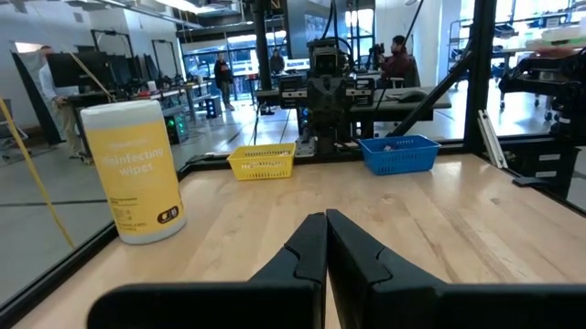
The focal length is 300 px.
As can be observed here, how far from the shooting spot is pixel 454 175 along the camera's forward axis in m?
0.599

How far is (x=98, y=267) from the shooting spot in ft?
1.371

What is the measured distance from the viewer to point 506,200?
48.6cm

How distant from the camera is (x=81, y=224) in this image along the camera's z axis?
7.986ft

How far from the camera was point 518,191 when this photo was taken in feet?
1.670

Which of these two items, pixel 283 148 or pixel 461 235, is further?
pixel 283 148

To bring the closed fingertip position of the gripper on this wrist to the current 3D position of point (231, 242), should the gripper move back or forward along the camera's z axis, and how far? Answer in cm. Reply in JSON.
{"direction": "forward", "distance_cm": 33.8}

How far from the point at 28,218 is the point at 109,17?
11.047 ft

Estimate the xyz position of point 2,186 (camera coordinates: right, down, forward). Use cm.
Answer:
(-357.1, 22.8, 358.0)

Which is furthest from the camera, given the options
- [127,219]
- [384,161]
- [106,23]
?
[106,23]

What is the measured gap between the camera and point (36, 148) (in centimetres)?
415.5

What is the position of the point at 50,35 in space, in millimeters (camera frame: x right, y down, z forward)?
(-3414, -1861, 4096)

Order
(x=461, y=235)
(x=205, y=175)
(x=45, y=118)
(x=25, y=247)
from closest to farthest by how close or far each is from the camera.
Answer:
1. (x=461, y=235)
2. (x=205, y=175)
3. (x=25, y=247)
4. (x=45, y=118)

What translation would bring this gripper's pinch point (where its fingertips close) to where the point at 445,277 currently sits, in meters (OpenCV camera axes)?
(0.161, 0.106, 0.226)

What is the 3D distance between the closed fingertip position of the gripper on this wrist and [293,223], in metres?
0.384

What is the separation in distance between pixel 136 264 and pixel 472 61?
74.6 centimetres

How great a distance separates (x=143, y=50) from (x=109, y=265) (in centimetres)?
502.1

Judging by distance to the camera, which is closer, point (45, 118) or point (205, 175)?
point (205, 175)

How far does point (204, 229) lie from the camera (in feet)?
1.611

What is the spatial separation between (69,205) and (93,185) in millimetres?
450

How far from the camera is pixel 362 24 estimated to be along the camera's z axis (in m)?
3.936

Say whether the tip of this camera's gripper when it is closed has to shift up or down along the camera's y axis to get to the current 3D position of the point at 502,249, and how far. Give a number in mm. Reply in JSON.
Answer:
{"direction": "down", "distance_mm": 84}

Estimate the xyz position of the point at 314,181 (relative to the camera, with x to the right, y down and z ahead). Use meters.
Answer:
(0.041, 0.029, 0.646)

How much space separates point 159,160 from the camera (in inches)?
17.87

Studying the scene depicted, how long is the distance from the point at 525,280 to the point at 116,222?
554mm

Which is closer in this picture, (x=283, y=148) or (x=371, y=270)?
(x=371, y=270)

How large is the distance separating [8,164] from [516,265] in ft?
20.103
